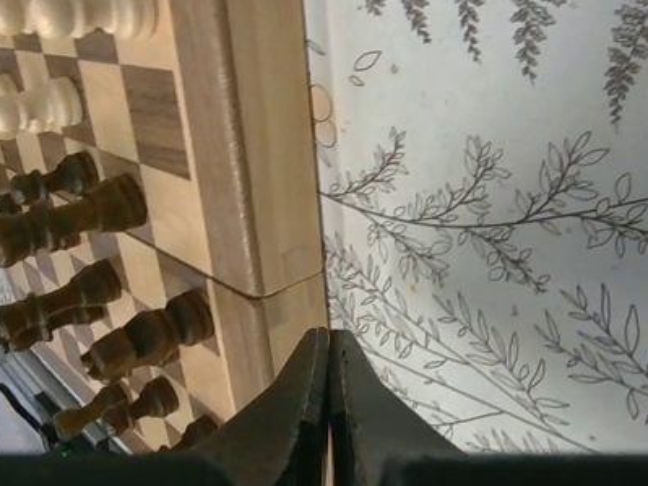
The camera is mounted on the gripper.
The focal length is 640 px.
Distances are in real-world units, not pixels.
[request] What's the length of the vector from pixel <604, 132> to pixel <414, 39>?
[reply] Approximately 4.6 centimetres.
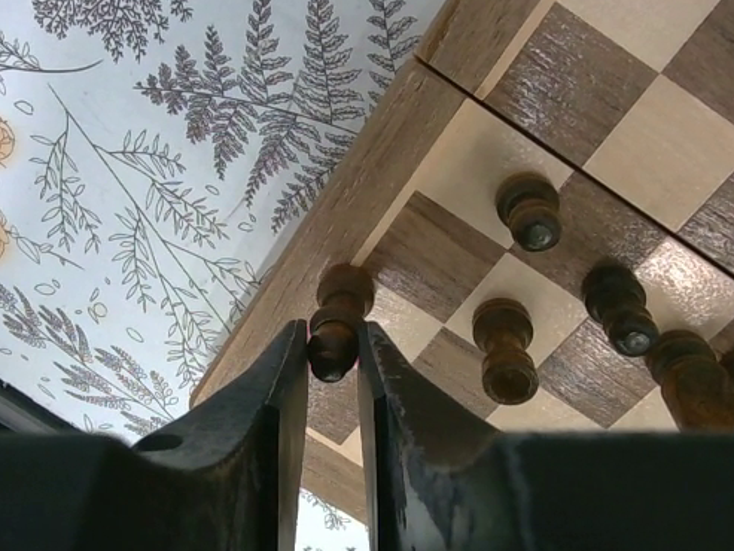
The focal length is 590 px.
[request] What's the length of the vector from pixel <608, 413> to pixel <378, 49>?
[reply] Approximately 13.0 centimetres.
